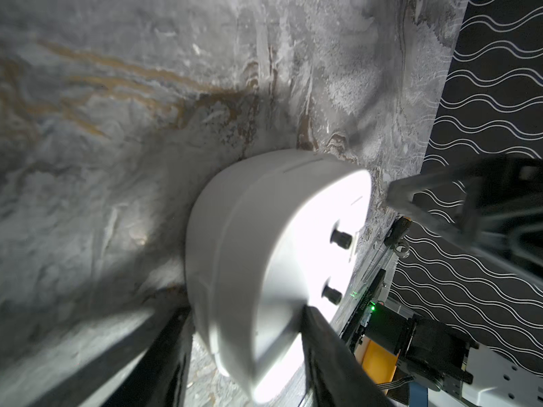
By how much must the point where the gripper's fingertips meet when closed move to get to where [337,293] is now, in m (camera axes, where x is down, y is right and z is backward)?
(-0.007, 0.040, -0.014)

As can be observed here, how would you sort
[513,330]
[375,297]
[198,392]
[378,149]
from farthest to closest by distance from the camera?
1. [513,330]
2. [375,297]
3. [378,149]
4. [198,392]

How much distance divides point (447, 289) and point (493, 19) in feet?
1.882

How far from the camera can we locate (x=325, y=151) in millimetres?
148

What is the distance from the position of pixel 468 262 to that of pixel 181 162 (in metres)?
0.746

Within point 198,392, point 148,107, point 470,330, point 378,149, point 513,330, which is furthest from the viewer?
point 470,330

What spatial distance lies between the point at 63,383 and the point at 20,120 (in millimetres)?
71

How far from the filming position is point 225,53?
0.237 ft

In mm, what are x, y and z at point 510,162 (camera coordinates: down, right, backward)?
(-24, 146, -155)

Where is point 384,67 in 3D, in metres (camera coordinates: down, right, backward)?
(-0.102, 0.089, -0.188)

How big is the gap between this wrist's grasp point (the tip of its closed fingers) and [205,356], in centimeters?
3.9

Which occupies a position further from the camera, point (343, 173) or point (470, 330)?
point (470, 330)

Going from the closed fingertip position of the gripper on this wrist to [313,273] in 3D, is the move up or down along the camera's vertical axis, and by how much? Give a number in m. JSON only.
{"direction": "up", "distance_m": 0.022}

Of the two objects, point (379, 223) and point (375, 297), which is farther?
point (375, 297)

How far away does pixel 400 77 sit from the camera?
22.7cm

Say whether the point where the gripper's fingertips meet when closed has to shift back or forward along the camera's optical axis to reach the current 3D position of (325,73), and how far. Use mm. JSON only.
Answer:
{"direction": "forward", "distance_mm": 25}

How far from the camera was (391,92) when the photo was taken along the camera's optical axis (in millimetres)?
221

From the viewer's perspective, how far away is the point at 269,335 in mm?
74

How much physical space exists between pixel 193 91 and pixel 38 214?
0.050m

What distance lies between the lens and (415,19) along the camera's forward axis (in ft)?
0.696

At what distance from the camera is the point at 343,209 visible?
9.4 centimetres

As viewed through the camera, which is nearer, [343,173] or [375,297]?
[343,173]

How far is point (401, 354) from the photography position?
0.424 metres

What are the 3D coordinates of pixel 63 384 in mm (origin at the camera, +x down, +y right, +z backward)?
(51, -62, -64)

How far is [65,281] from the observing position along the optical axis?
0.056 metres

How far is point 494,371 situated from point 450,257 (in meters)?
0.300

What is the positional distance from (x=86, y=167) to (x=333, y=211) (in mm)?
77
